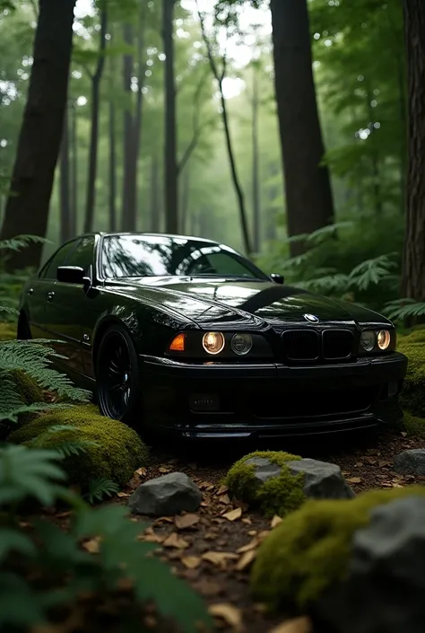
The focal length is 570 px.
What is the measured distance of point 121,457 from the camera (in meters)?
3.19

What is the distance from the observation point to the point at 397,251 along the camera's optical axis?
27.1 feet

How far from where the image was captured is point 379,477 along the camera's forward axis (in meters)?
3.38

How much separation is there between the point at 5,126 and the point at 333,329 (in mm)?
22423

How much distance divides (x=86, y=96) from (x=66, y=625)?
858 inches

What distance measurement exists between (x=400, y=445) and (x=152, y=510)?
6.93 ft

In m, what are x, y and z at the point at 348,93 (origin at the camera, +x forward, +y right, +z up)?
(12.72, 3.05, 5.00)

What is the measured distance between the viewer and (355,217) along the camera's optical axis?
9.66 metres

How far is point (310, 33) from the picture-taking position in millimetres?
10203

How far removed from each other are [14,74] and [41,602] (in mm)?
23972

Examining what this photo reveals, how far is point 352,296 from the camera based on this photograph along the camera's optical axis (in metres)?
7.97

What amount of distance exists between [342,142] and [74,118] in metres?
11.5

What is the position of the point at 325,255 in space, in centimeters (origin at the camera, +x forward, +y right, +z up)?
(871, 173, 94)

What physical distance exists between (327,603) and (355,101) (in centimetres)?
1151

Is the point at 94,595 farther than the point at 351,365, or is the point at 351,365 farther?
the point at 351,365

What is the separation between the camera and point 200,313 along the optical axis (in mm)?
3475

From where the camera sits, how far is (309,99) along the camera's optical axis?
9.38 m

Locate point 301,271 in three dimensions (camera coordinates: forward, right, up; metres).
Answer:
(9.02, 1.42, 0.71)

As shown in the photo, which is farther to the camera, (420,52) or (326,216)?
(326,216)

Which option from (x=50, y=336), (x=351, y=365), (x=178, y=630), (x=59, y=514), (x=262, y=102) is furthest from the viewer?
(x=262, y=102)

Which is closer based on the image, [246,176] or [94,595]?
[94,595]

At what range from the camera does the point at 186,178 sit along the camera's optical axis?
110 ft

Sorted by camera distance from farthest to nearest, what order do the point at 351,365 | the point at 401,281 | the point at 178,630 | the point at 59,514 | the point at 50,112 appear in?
the point at 50,112 > the point at 401,281 > the point at 351,365 > the point at 59,514 > the point at 178,630
